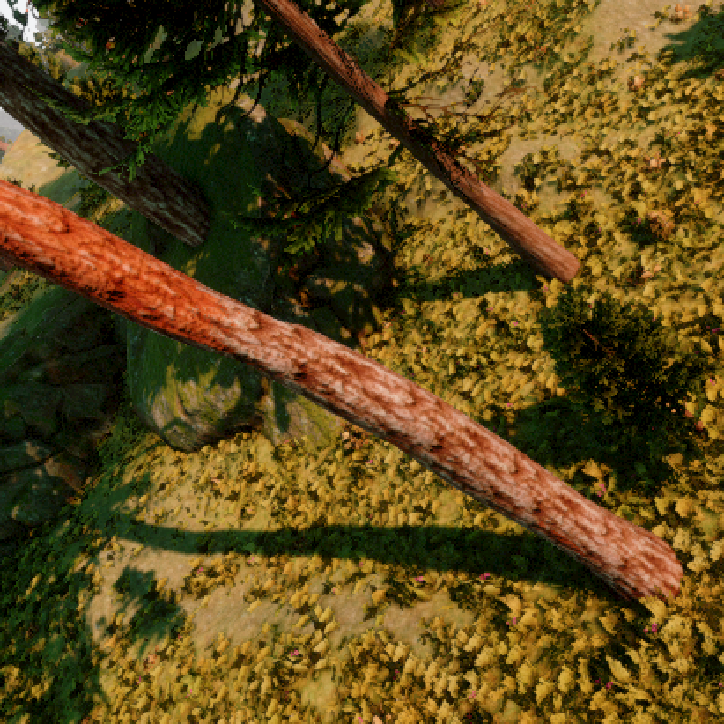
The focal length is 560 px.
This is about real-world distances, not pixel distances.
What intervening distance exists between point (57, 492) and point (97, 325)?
20.7 ft

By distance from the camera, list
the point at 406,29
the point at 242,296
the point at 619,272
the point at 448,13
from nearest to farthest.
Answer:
1. the point at 448,13
2. the point at 406,29
3. the point at 619,272
4. the point at 242,296

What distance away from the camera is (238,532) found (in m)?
14.2

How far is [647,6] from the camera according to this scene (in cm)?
1423

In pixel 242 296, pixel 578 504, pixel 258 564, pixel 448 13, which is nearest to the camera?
pixel 578 504

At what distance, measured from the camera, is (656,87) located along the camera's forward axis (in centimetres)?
1339

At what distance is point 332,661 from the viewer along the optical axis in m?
10.3

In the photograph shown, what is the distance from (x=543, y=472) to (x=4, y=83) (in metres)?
14.1

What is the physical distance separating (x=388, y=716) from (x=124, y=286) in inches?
309

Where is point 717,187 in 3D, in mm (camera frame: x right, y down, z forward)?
(6976, -3490, 11169)

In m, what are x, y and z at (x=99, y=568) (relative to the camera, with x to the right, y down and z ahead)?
(-6.81, 5.22, 14.83)

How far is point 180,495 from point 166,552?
5.22 ft

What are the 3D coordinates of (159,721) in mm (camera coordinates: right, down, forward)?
(-3947, 6830, 11467)

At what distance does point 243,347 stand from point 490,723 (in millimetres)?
6624

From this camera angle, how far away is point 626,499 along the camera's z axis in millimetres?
9366

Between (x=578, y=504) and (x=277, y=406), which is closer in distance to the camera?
(x=578, y=504)

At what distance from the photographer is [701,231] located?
35.9ft

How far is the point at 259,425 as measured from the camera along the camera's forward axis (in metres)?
15.2

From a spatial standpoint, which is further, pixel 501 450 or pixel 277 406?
pixel 277 406

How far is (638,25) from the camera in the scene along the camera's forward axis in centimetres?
1423

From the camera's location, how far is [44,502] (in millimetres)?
16785

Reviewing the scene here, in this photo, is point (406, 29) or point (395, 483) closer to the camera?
point (406, 29)

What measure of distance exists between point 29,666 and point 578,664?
1289cm
